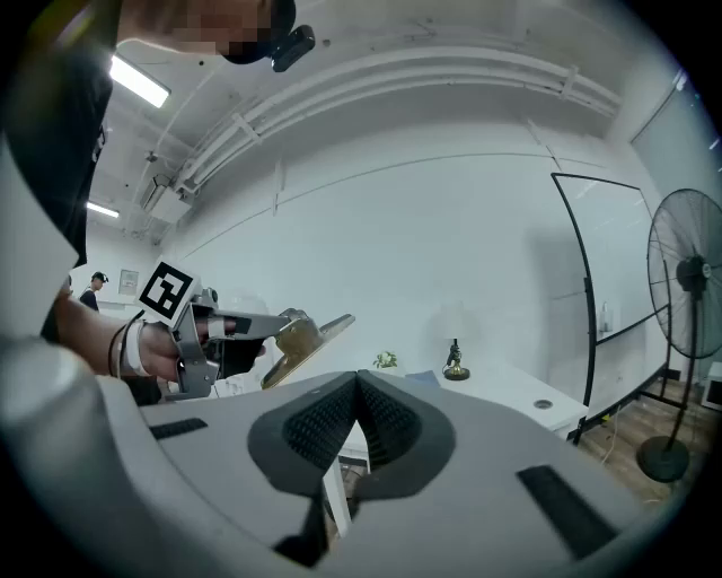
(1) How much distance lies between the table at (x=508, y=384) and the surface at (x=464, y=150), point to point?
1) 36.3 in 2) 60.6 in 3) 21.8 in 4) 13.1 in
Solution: 2)
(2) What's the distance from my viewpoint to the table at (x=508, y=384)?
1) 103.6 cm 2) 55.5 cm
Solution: 2)
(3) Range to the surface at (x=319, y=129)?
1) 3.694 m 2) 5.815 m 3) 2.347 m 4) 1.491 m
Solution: 4)
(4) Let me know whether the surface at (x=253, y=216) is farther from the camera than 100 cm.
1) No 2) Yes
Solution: 2)
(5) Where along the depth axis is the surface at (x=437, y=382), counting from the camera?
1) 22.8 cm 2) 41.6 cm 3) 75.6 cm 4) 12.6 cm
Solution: 3)
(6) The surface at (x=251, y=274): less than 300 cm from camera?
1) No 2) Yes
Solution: 2)
